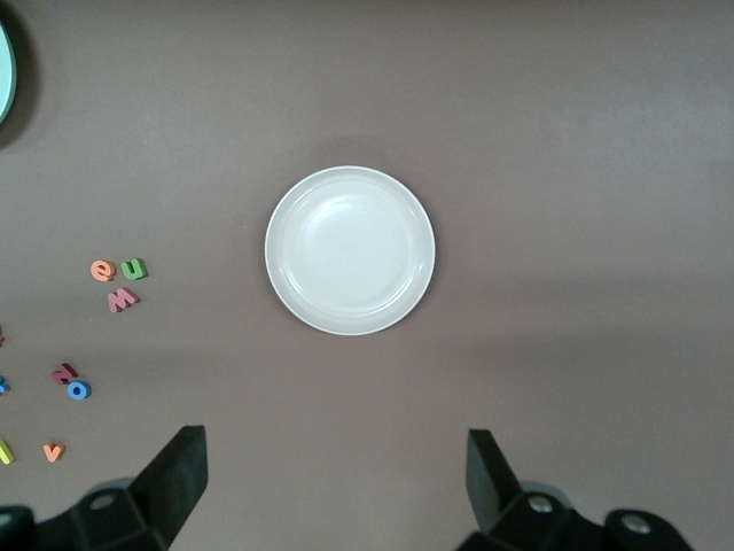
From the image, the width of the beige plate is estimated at 7.9 inches.
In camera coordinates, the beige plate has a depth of 21.2 inches.
